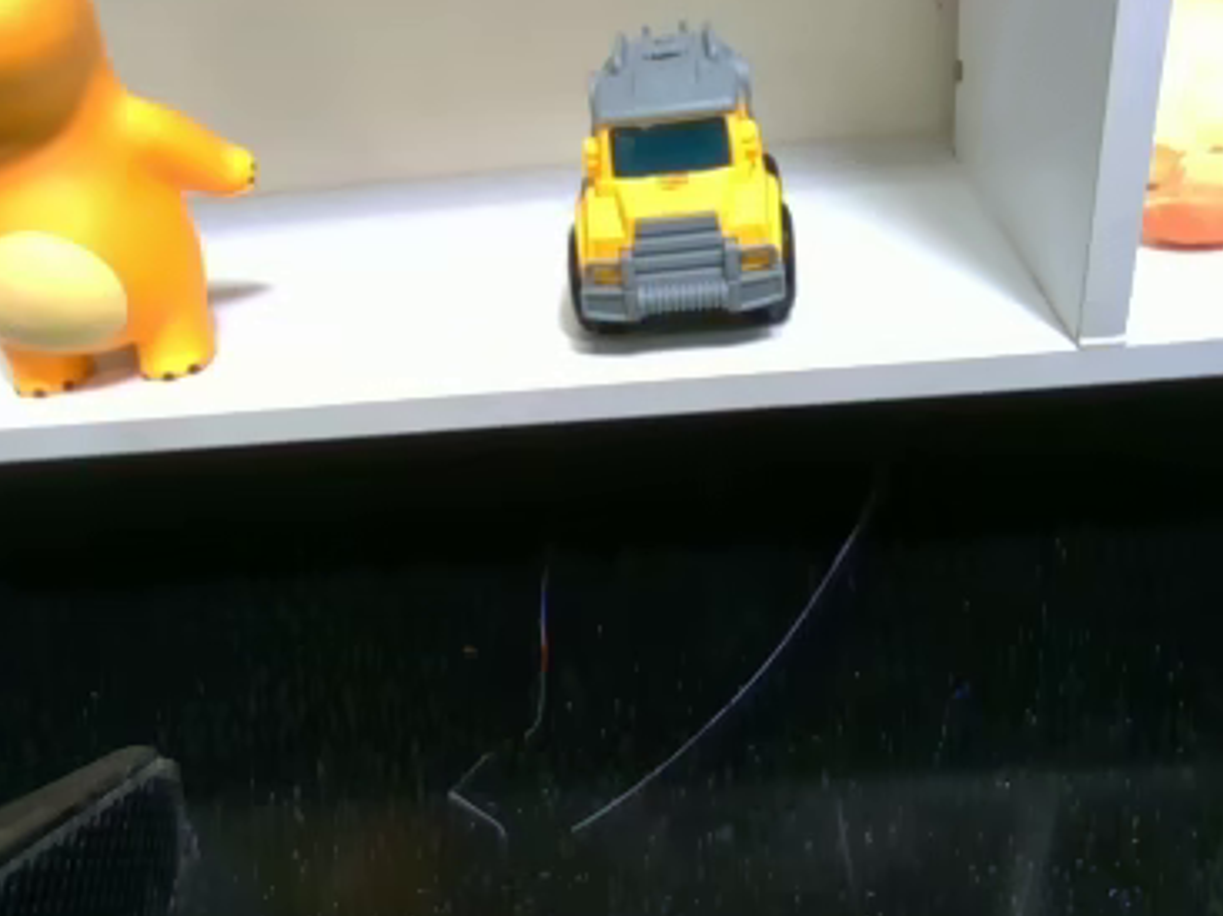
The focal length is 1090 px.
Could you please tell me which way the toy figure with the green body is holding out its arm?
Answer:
Its body is orange, not green; the arm points right.
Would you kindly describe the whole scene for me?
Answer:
A brightly lit white shelf holds a yellow and grey toy truck, with a rounded orange figure partly in view on the left. A white divider stands to the right, with part of another orange item beyond it. Below the shelf is a dark, speckled surface with a few thin curved lines, and a dark ridged piece, probably part of the gripper, shows at the lower left.
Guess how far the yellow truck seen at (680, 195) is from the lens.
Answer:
Its depth is about 29.4cm.
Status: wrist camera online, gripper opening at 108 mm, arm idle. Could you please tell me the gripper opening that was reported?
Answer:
108 mm.
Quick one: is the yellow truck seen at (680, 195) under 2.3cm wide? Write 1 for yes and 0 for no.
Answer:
0
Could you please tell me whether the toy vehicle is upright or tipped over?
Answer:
The toy vehicle is upright, standing on its wheels.
